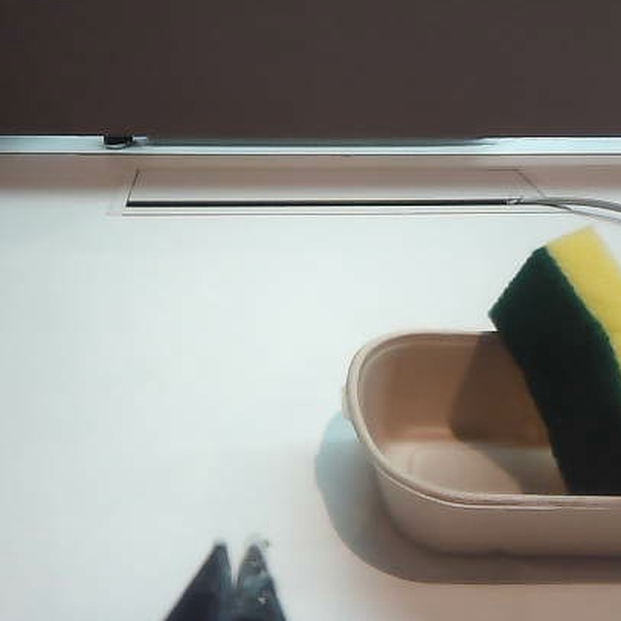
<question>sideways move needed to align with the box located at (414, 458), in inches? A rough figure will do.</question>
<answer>Right 2 inches</answer>
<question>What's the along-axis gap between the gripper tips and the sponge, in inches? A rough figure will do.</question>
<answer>7 inches</answer>
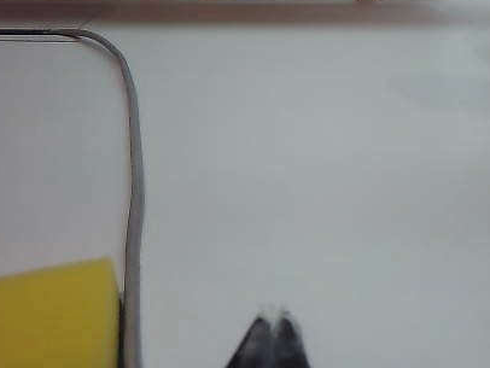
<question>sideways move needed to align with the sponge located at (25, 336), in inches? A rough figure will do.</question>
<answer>Left 5 inches</answer>
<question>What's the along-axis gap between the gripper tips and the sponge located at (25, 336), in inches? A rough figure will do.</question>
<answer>3 inches</answer>
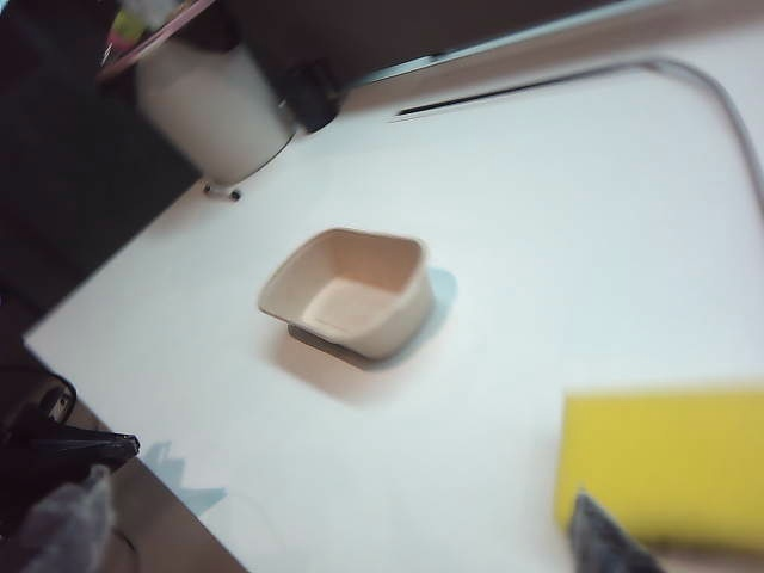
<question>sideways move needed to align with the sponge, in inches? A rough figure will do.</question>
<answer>Right 5 inches</answer>
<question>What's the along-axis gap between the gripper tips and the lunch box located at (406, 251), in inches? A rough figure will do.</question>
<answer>14 inches</answer>
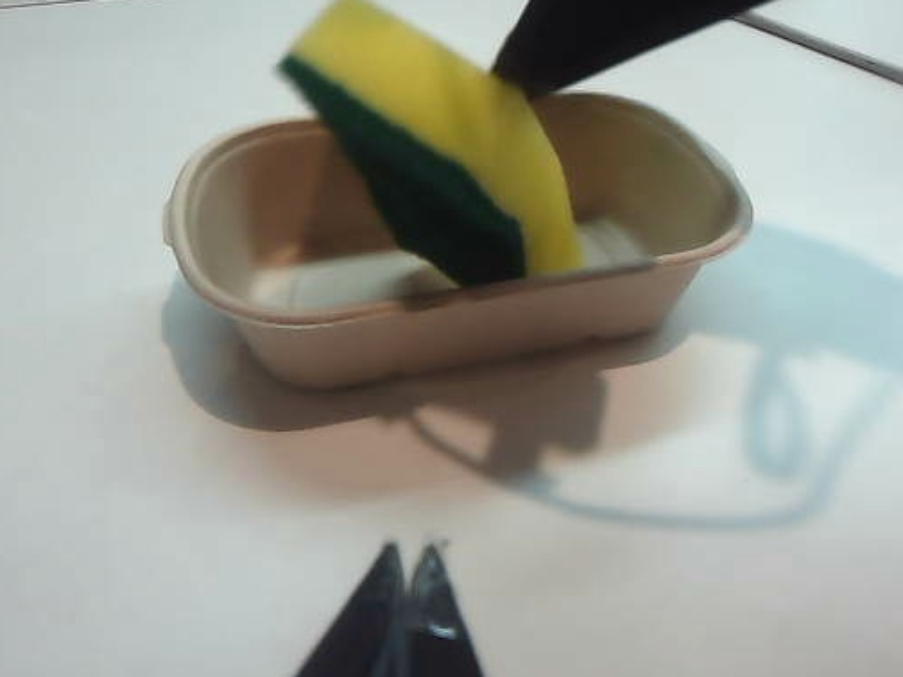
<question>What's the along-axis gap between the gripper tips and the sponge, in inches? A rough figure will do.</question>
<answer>5 inches</answer>
